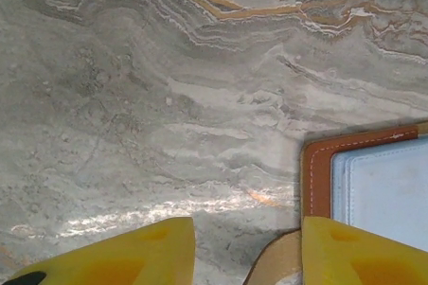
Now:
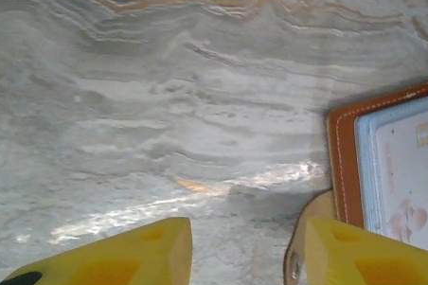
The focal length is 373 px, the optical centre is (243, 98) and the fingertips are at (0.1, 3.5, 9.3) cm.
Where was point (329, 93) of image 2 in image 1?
[403, 119]
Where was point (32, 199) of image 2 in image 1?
[111, 198]
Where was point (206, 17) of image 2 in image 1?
[301, 32]
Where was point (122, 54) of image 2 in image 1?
[217, 61]
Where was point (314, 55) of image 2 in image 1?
[395, 80]
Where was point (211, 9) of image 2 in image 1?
[306, 25]
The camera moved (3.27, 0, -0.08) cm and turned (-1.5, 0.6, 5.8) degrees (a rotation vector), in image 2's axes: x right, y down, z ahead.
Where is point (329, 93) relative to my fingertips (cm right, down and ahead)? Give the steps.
In image 1: (403, 119)
Lens distortion: small
Without the rotation = (403, 119) rotated by (1.5, -0.6, -5.8) degrees = (399, 93)
Disparity in x = 399 - 329 = 70 px
Pixels from centre = 399 - 243 = 156 px
Depth = (focal length * move right - pixels from centre * move ahead) / disparity = (373 * 3.27 - 156 * (-0.08)) / 70 = (1219.71 - (-12.48)) / 70 = 1232.19 / 70 = 17.6 cm
Right of the camera = (x - centre x) * depth / focal length = (329 - 243) * 17.6 / 373 = 4.1 cm
Down from the camera = (y - centre y) * depth / focal length = (93 - 98) * 17.6 / 373 = -0.2 cm
From the fingertips = (right, down, depth) - fingertips = (4.1, -0.2, 17.6) - (0.1, 3.5, 9.3) = (4.0, -3.7, 8.3) cm
Is that point where the fingertips would close? no
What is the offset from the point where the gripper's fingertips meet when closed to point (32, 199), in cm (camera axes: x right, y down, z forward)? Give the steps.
In image 1: (111, 198)
Lens distortion: small
Without the rotation = (111, 198) rotated by (1.5, -0.6, -5.8) degrees = (118, 201)
Disparity in x = 118 - 32 = 86 px
Pixels from centre = 118 - 243 = -125 px
Depth = (focal length * move right - pixels from centre * move ahead) / disparity = (373 * 3.27 - (-125) * (-0.08)) / 86 = (1219.71 - 10) / 86 = 1209.71 / 86 = 14.1 cm
Right of the camera = (x - centre x) * depth / focal length = (32 - 243) * 14.1 / 373 = -8.0 cm
Down from the camera = (y - centre y) * depth / focal length = (199 - 98) * 14.1 / 373 = 3.8 cm
From the fingertips = (right, down, depth) - fingertips = (-8.0, 3.8, 14.1) - (0.1, 3.5, 9.3) = (-8.1, 0.3, 4.8) cm
Is that point where the fingertips would close? no
